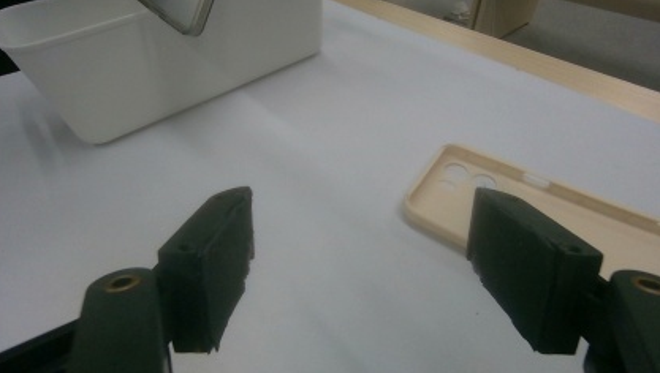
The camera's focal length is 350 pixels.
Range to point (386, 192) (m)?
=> ~0.249 meters
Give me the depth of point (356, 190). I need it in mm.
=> ~251 millimeters
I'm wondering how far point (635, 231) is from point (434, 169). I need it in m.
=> ~0.128 meters
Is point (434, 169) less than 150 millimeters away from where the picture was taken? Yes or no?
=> No
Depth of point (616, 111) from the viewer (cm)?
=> ~30.0 centimeters
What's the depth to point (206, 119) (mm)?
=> ~318 millimeters
